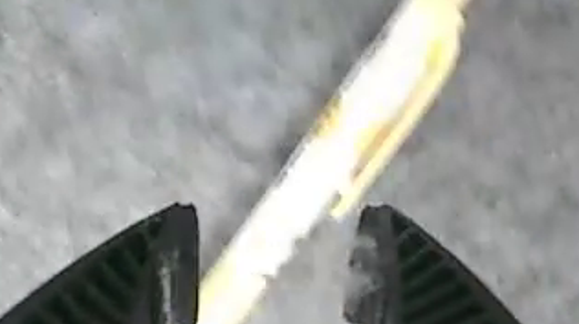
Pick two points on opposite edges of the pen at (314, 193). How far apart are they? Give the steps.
Physical size ~ 1.6 cm
Edge pixels: (282, 171), (345, 215)
Size in pixels = sqrt((345 - 282)**2 + (215 - 171)**2) = 77 px
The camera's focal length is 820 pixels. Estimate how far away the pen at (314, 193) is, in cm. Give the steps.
Depth = focal length * physical size / size in pixels = 820 * 1.6 / 77 = 17.0 cm
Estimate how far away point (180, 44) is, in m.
0.157
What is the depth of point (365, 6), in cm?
15.3
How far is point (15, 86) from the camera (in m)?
0.161
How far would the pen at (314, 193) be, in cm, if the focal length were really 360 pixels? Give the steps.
Depth = focal length * physical size / size in pixels = 360 * 1.6 / 77 = 7.5 cm
